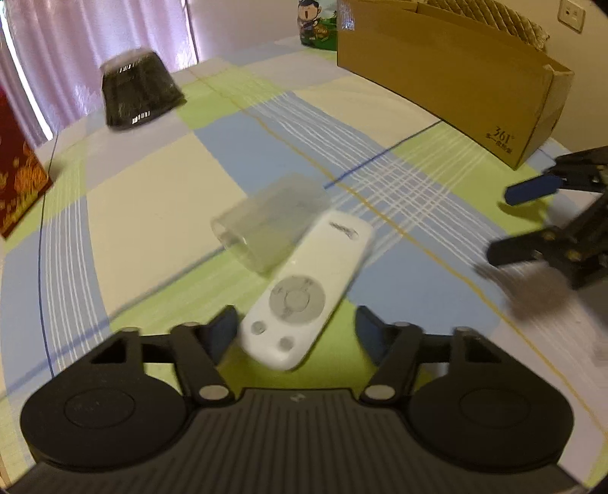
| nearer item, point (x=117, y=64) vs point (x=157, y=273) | Point (x=157, y=273). |
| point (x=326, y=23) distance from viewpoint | 420 mm. |
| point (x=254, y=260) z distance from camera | 176 mm. |
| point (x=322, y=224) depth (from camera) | 190 mm. |
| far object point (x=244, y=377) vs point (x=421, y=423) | Point (x=244, y=377). |
